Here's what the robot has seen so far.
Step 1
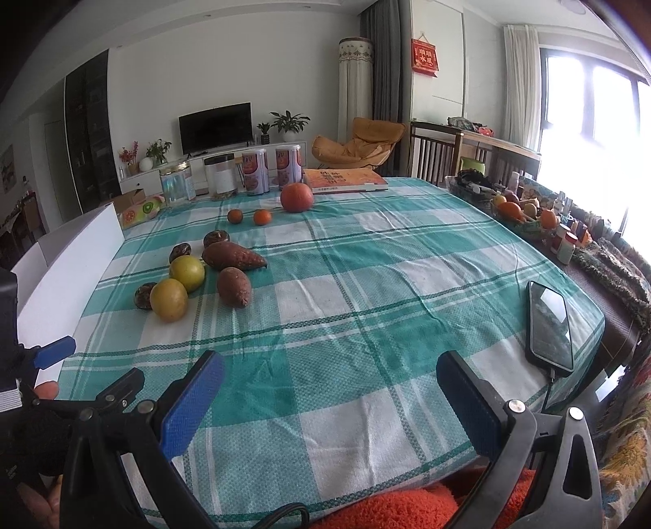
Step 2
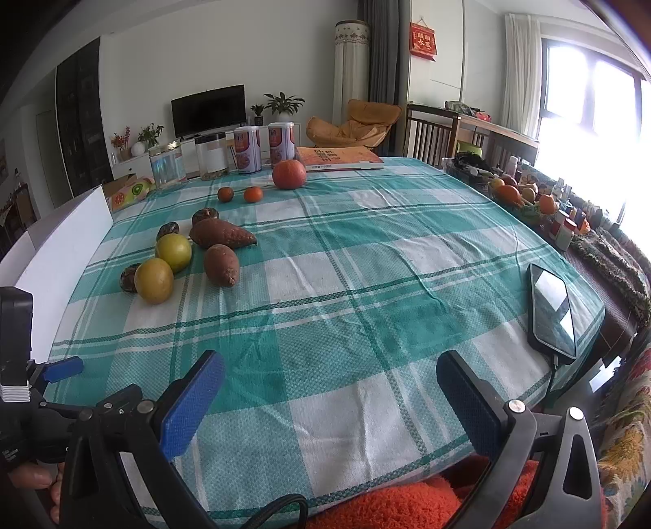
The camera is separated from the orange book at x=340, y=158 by 59 centimetres.
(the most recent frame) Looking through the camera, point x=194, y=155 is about 226 centimetres away.
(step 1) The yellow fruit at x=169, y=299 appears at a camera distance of 24 centimetres.
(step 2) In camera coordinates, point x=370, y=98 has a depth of 219 centimetres.
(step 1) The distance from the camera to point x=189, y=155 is 237 centimetres.
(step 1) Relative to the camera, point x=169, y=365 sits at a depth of 20 centimetres.
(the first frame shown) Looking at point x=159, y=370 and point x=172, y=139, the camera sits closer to point x=159, y=370.
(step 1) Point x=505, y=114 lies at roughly 210 centimetres from the camera.
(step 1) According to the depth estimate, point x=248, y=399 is 19 centimetres from the camera.
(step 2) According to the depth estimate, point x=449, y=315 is 23 centimetres from the camera.
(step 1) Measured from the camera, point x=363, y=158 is 176 centimetres away.
